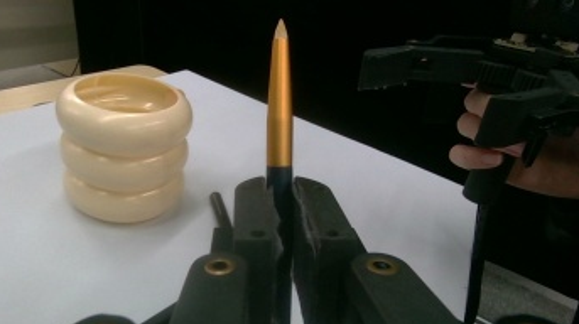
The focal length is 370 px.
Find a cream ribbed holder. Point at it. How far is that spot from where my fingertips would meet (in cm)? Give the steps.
Where the fingertips would meet: at (278, 206), depth ≈ 11.2 cm
Cream ribbed holder: at (134, 171), depth ≈ 27.0 cm
Forward = object depth − fingertip depth = 27.0 − 11.2 = 15.8 cm
Right of the fingertips ≈ -9.1 cm
Down from the fingertips ≈ -1.7 cm
Distance = √(forward² + right² + down²) = √(15.8² + (-9.1)² + (-1.7)²) = 18.3 cm
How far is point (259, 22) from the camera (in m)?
1.009
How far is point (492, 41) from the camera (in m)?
0.238
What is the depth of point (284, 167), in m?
0.087
